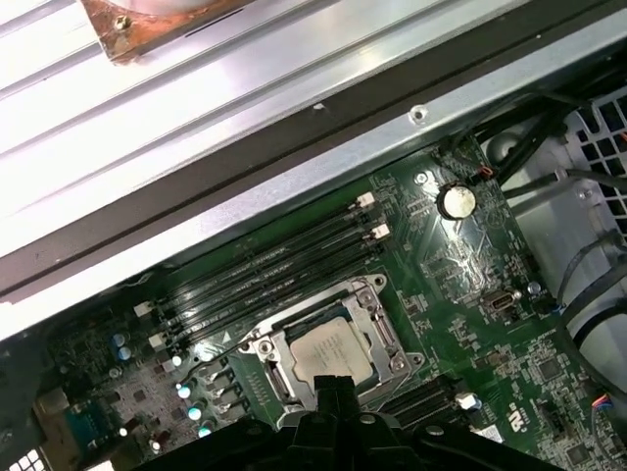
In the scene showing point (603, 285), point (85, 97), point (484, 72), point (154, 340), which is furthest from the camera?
point (85, 97)

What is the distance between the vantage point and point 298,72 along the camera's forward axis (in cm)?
27.0

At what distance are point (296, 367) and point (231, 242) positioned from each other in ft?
0.28

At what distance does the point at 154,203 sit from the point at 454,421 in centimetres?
23.0

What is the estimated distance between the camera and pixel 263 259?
0.24 meters

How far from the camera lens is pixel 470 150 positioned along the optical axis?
0.25 metres

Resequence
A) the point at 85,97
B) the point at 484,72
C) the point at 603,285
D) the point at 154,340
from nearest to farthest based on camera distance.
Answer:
the point at 484,72 → the point at 603,285 → the point at 154,340 → the point at 85,97

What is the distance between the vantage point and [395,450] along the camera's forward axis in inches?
3.76

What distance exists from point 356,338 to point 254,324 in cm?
6.4

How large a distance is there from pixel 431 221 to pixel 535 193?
8.0 cm

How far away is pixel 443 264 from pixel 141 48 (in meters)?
0.25

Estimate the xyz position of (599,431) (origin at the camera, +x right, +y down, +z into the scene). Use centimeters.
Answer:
(18.6, 12.4, 24.8)

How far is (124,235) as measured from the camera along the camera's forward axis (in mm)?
96

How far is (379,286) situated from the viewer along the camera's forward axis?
0.808 ft

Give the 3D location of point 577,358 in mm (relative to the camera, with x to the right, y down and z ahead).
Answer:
(165, 74, 239)

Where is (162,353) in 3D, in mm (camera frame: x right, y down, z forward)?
(-88, 67, 228)

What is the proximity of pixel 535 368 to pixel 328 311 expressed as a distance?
0.456ft

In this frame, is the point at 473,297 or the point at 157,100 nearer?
the point at 473,297

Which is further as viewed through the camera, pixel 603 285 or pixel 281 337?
pixel 281 337

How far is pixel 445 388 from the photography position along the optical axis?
0.24 meters

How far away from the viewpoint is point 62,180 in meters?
0.27

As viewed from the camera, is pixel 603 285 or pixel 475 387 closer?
pixel 603 285

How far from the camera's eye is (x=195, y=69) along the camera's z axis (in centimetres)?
26.8
